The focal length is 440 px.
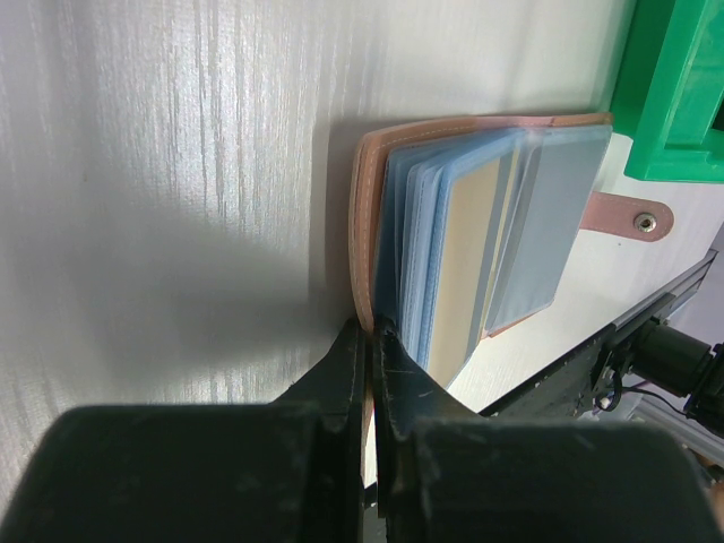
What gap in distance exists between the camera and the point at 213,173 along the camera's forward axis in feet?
0.313

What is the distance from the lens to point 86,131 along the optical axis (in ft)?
0.251

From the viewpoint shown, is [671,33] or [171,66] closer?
[171,66]

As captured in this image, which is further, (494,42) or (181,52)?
(494,42)

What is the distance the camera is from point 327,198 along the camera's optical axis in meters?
0.120

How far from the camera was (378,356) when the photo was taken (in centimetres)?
10.6

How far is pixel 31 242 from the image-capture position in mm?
78

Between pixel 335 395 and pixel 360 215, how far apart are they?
0.054 m

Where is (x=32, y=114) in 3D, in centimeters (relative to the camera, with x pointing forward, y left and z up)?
(7.1, 5.4, 2.5)

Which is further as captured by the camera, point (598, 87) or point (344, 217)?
point (598, 87)

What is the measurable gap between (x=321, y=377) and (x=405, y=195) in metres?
0.053

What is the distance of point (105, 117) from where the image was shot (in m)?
0.078

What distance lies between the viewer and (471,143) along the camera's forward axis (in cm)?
13.4

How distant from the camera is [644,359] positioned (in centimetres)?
46.0

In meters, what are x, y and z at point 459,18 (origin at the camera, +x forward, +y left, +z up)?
(0.124, -0.026, 0.072)

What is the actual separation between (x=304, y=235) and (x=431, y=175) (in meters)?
0.037

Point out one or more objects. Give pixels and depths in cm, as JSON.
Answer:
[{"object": "open card holder", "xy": [453, 216], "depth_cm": 12.9}]
